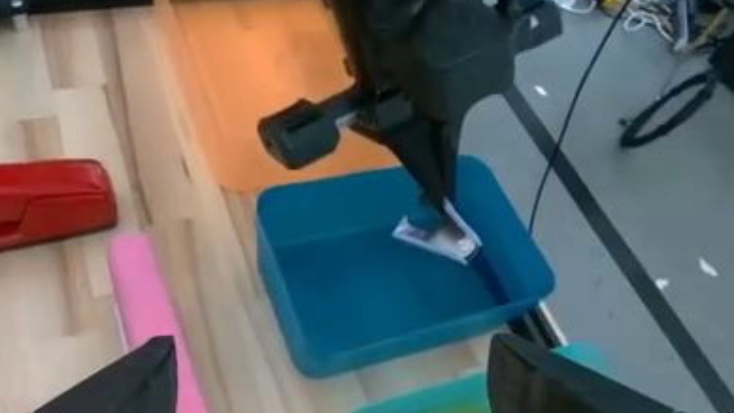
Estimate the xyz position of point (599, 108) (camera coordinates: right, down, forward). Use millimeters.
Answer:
(728, -307, 2100)

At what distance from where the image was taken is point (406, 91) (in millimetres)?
342

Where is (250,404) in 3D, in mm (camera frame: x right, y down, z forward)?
(-78, 131, 391)

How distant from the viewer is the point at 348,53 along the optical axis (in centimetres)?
35.8

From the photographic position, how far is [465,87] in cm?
32.0

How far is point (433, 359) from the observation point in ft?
1.473

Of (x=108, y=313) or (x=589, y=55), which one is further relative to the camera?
(x=589, y=55)

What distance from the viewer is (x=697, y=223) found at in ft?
6.156

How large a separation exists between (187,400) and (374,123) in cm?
18.8

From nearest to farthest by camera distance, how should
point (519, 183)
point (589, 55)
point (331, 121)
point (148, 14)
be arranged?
1. point (331, 121)
2. point (148, 14)
3. point (519, 183)
4. point (589, 55)

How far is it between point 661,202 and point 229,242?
171.8 centimetres

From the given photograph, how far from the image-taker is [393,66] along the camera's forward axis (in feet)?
1.124

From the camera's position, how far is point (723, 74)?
231.8cm

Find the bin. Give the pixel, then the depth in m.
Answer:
(348,287), 0.464 m

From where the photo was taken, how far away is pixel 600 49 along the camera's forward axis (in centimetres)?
228.3

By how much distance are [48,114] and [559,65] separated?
1966mm

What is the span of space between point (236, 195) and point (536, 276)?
0.235m

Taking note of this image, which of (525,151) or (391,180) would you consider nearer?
(391,180)
